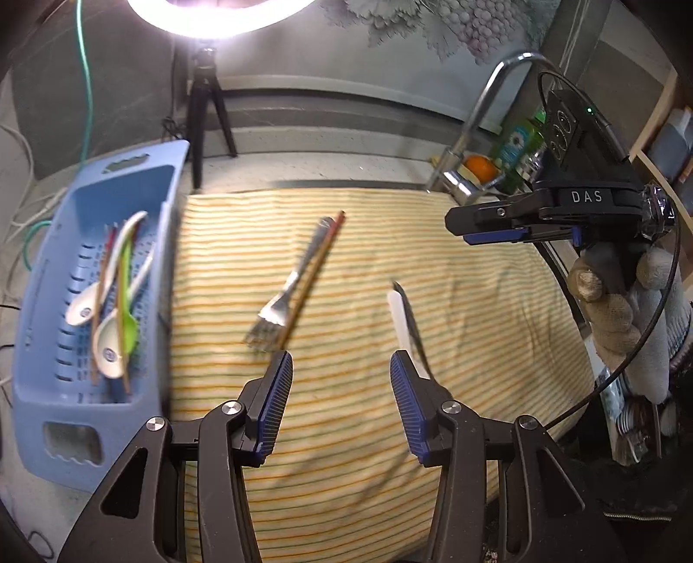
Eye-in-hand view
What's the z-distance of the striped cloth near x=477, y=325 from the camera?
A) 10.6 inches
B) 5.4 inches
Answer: A
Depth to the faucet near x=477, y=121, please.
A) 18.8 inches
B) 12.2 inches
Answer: B
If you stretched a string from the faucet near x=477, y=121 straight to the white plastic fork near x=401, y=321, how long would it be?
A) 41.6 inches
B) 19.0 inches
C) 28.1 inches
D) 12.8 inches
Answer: D
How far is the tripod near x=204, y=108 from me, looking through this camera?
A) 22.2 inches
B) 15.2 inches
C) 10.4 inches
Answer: C
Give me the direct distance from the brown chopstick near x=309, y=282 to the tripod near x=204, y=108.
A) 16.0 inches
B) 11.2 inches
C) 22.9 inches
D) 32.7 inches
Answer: B
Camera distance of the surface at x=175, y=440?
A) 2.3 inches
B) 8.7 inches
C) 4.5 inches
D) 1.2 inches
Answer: A
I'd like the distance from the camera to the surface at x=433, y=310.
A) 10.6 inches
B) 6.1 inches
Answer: A
